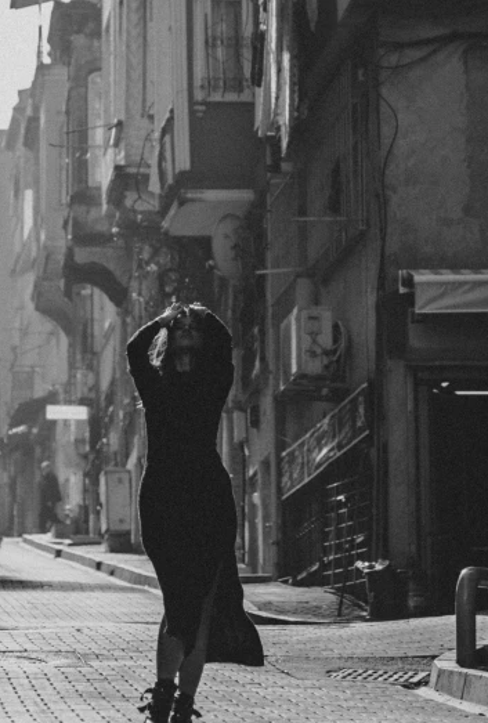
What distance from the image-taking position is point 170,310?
8.05 meters

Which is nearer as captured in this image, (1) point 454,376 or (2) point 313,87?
(1) point 454,376

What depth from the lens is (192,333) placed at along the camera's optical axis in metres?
7.87

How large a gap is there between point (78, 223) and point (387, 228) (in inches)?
931

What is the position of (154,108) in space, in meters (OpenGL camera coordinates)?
(-1.48, 4.16, -32.24)

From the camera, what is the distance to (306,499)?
23.8 m

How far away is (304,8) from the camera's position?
70.5ft

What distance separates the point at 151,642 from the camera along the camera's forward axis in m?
14.2

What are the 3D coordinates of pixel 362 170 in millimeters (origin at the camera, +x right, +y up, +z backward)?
(1231, 1975, -20287)

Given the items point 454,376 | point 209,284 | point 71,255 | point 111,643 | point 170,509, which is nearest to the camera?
point 170,509

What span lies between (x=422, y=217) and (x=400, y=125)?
3.17ft

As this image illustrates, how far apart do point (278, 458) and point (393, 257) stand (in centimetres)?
702

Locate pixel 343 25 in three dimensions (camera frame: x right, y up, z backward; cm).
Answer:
(102, 346, -2019)

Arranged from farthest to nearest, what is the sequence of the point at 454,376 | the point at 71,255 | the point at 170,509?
the point at 71,255 → the point at 454,376 → the point at 170,509

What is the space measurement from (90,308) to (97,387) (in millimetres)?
3502

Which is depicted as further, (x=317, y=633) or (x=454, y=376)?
(x=454, y=376)

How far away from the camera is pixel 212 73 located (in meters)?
26.1

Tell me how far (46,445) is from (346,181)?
4599cm

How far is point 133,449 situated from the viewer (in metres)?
41.9

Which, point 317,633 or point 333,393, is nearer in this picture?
point 317,633

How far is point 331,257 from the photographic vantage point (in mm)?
21788

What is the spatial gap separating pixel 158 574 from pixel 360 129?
13174 millimetres

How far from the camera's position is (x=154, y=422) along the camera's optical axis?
7.93 m
